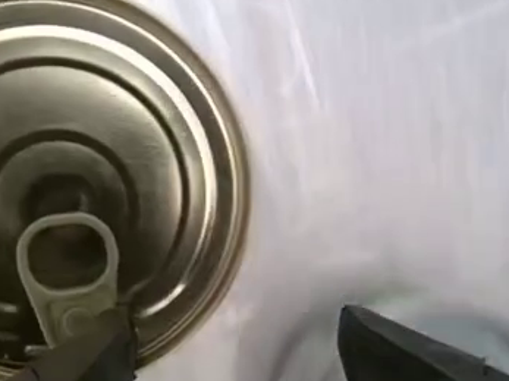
### Sideways and up-down adjustment to point the claw at the gold-topped tin seen at (35, 173) (millimetres)?
Adjust 58 mm to the left and 27 mm up.

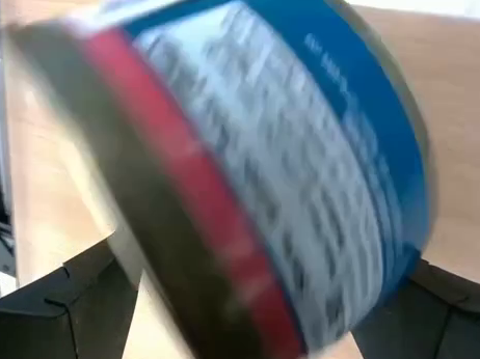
### Sideways and up-down adjustment to point the claw at the tin seen at (283, 169) (millimetres)?
Adjust 3 mm to the right and 39 mm up.

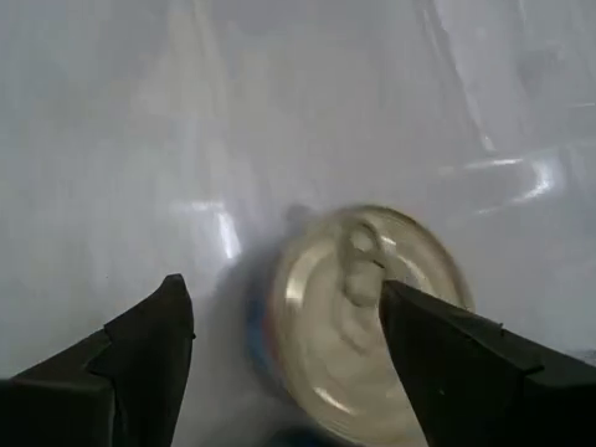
### Sideways and up-down adjustment to point the claw at the gold-top tin seen at (365, 324) (millimetres)?
Adjust 30 mm to the right and 26 mm down.

